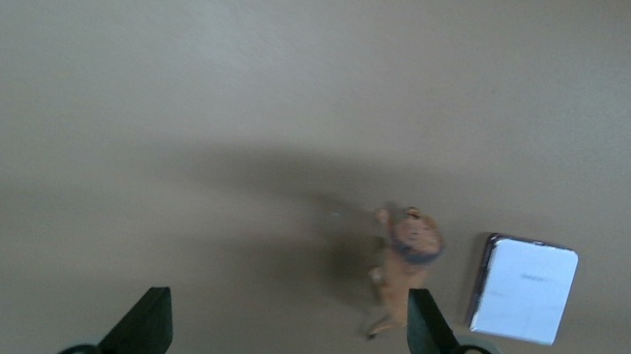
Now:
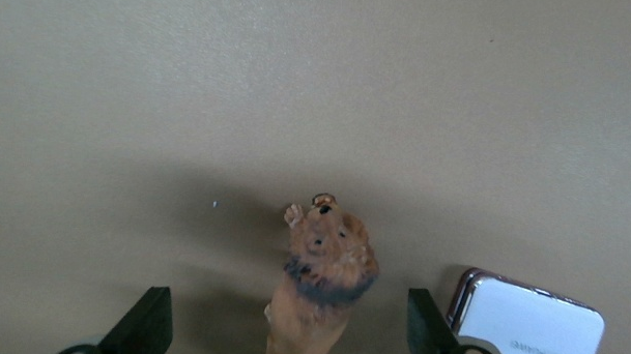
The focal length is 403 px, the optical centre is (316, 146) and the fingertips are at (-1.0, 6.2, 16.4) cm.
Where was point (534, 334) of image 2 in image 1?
[534, 268]
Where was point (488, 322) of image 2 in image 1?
[505, 265]
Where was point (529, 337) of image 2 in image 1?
[532, 270]
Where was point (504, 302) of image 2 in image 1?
[514, 252]
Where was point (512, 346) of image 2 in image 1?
[522, 277]
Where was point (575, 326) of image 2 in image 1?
[560, 261]
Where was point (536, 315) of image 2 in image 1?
[535, 257]
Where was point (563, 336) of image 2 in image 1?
[552, 268]
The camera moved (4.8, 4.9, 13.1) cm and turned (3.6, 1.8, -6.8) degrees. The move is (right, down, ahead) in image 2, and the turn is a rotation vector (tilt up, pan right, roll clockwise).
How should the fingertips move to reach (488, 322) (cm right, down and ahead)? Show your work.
In image 1: (505, 265)
Lens distortion: small, but the point shifts too little to triangulate reliably
Depth ≈ 20.5 cm
Right of the camera ≈ 8.9 cm
Down from the camera ≈ 9.1 cm
Offset = (right, down, depth) - fingertips = (8.9, 9.1, 20.5) - (-1.0, 6.2, 16.4) = (9.9, 2.9, 4.1) cm
Is that point where the fingertips would close? no
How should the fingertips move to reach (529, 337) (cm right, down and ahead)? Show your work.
In image 1: (532, 270)
Lens distortion: small
With the camera's turn undone = (532, 270) rotated by (-3.6, -1.8, 6.8) degrees = (503, 320)
Shift in x = 503 - 529 = -26 px
Pixels from centre = 503 - 316 = 187 px
Depth = (focal length · move right - pixels from centre · move ahead) / shift = (403 · 4.8 - 187 · 13.1) / (-26) = (1934.4 - 2449.7) / (-26) = -515.3 / (-26) = 19.8 cm
Right of the camera ≈ 10.6 cm
Down from the camera ≈ 9.5 cm
Offset = (right, down, depth) - fingertips = (10.6, 9.5, 19.8) - (-1.0, 6.2, 16.4) = (11.6, 3.3, 3.4) cm
Is that point where the fingertips would close? no
